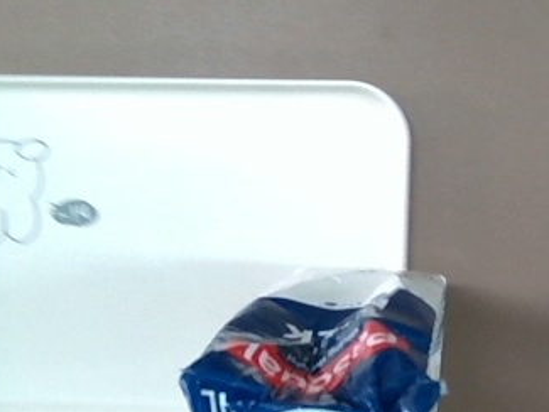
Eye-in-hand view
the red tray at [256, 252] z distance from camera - no red tray in view
